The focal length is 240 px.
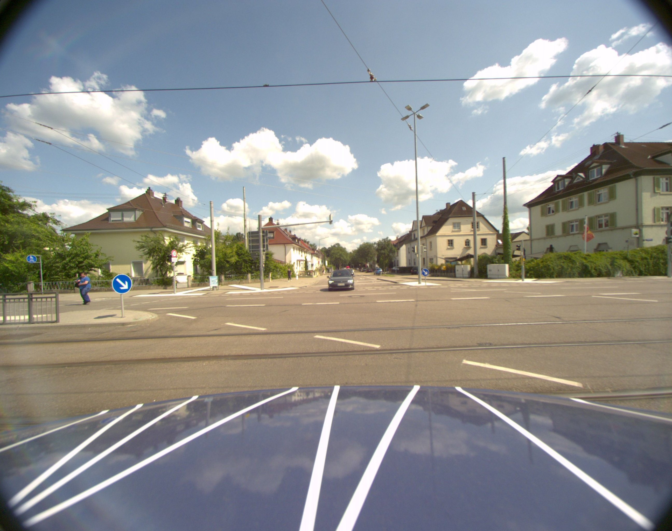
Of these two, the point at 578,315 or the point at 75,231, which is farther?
the point at 75,231

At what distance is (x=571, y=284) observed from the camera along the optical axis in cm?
1491

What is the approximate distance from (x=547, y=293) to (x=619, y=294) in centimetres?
214

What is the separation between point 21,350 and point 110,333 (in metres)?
1.45

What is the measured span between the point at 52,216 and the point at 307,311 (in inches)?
1376

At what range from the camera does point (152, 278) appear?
972 inches

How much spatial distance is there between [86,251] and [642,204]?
52.7 metres

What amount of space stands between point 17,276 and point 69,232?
6901mm

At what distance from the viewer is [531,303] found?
8318mm

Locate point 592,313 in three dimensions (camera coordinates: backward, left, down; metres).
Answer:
(-6.70, -7.23, 1.29)

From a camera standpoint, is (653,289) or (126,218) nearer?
(653,289)

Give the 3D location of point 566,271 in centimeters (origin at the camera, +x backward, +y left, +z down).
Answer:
(-2033, -1970, 33)

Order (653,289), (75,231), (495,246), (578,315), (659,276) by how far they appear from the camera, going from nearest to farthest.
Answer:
(578,315)
(653,289)
(659,276)
(75,231)
(495,246)

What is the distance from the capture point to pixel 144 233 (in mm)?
24621

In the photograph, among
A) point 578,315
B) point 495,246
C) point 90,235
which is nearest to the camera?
point 578,315

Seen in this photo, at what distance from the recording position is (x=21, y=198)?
78.0ft

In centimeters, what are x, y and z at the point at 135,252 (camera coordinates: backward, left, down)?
(-2471, 2117, -162)

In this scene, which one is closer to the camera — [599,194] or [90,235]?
[90,235]

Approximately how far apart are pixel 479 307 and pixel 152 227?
28.9 meters

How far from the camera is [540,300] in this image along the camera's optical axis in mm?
8657

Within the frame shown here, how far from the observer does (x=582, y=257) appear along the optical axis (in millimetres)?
20466

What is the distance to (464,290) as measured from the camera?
526 inches

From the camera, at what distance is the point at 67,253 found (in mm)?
19834
